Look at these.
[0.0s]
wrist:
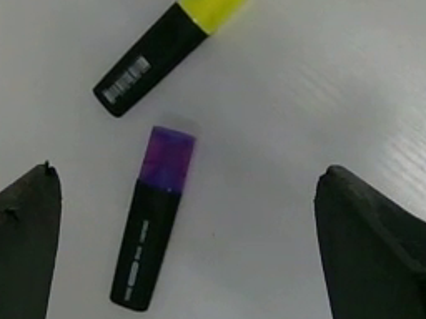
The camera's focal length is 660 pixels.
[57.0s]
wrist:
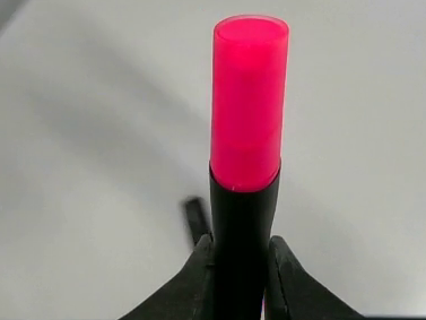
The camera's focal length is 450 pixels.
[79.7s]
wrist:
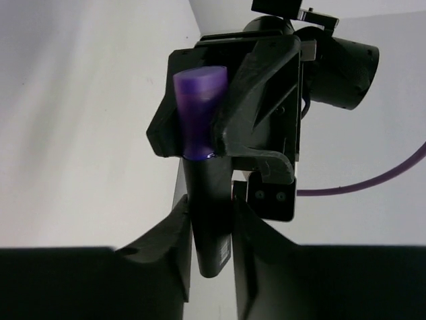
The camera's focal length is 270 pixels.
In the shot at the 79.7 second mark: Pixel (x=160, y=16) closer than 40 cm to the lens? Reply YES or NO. NO
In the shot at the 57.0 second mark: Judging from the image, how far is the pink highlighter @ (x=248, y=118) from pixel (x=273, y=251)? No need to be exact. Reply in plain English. Around 5 cm, point to point.
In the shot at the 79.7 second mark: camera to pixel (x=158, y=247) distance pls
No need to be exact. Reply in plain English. The depth is 8 cm.
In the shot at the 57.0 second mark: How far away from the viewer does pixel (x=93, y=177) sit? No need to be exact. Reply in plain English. 56 cm.
